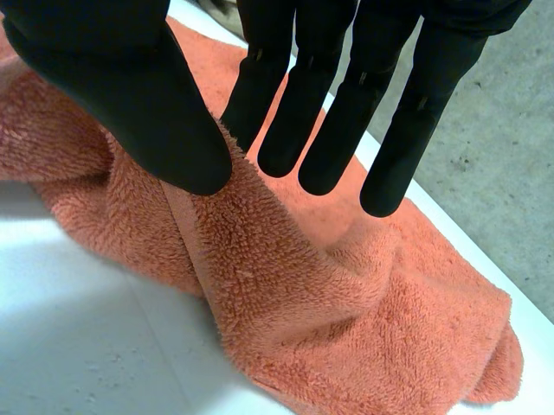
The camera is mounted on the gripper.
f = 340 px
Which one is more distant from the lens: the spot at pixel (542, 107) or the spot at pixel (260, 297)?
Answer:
the spot at pixel (542, 107)
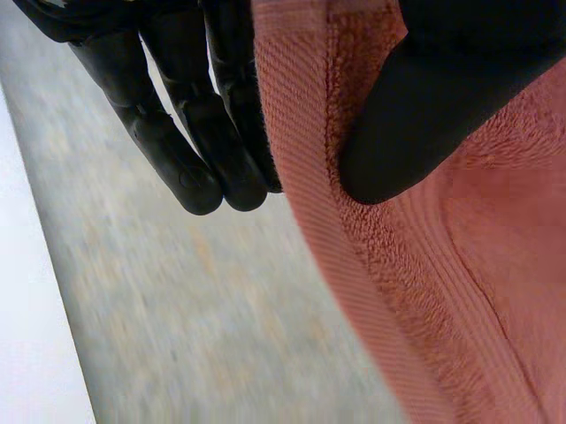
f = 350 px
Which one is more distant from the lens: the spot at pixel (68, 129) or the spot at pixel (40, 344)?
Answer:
the spot at pixel (68, 129)
